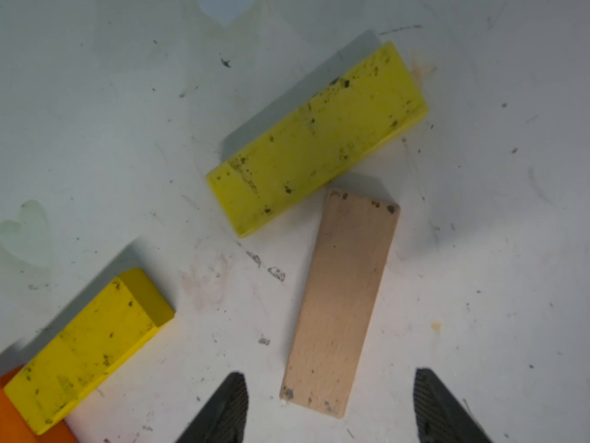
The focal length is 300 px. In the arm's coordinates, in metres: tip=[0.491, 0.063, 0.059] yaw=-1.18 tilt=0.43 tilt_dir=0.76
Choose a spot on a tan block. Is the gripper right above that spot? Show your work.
Tan block: pixel (342, 301)
Spot straight below the gripper: (336, 336)
Error right in the image ≈ 0.003 m
Error up in the image ≈ 0.014 m
Image right, in the arm's axes = (cos(yaw), sin(yaw)) = (cos(-1.18), sin(-1.18)) = (0.381, -0.925)
Image up, in the arm's axes = (-sin(yaw), cos(yaw)) = (0.925, 0.381)
Move = error right × image right + error up × image up = 0.003 × (0.381, -0.925) + 0.014 × (0.925, 0.381) = (0.014, 0.003) m
Goal = tip + move = (0.491, 0.063) + (0.014, 0.003) = (0.505, 0.066) m
Distance to move = √(0.014² + 0.003²) = 0.014 m
Lined up (within 0.02 m)? 0.014 < 0.02, so yes
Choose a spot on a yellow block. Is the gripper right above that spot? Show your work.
Yellow block: pixel (317, 136)
Spot straight below the gripper: (336, 336)
Error right in the image ≈ -0.008 m
Error up in the image ≈ 0.078 m
Image right, in the arm's axes = (cos(yaw), sin(yaw)) = (cos(-1.18), sin(-1.18)) = (0.381, -0.925)
Image up, in the arm's axes = (-sin(yaw), cos(yaw)) = (0.925, 0.381)
Move = error right × image right + error up × image up = -0.008 × (0.381, -0.925) + 0.078 × (0.925, 0.381) = (0.069, 0.037) m
Goal = tip + move = (0.491, 0.063) + (0.069, 0.037) = (0.560, 0.100) m
Distance to move = √(0.069² + 0.037²) = 0.078 m
Lined up (within 0.02 m)? 0.078 ≥ 0.02, so no
